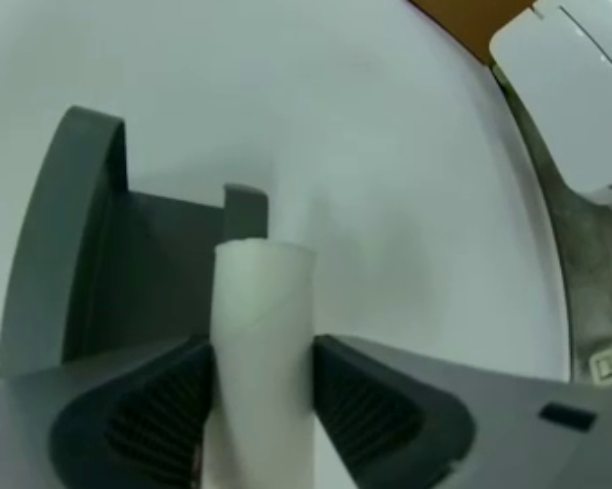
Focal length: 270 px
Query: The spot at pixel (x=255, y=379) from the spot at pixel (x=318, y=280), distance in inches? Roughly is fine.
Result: 5in.
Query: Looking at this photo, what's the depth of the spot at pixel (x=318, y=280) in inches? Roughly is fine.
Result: 9in.
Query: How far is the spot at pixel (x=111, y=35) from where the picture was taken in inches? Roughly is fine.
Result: 6in.
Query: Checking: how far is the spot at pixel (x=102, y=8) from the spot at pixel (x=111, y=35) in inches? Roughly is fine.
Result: 2in.
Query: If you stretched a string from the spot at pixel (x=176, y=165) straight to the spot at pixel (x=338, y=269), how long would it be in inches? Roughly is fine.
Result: 6in.
